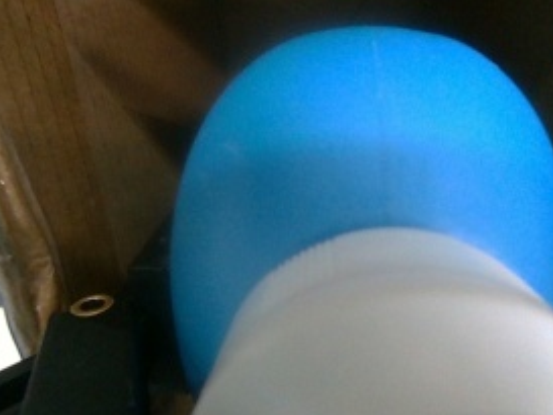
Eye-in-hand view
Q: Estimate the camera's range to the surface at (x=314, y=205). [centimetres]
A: about 7.0 centimetres
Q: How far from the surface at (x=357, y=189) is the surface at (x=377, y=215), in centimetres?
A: about 0.5 centimetres
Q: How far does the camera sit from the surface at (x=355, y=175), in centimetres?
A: about 7.0 centimetres
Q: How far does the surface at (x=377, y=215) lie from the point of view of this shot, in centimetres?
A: about 6.9 centimetres
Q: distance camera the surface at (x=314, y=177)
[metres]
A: about 0.070 metres
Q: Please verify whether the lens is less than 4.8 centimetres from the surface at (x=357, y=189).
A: nope
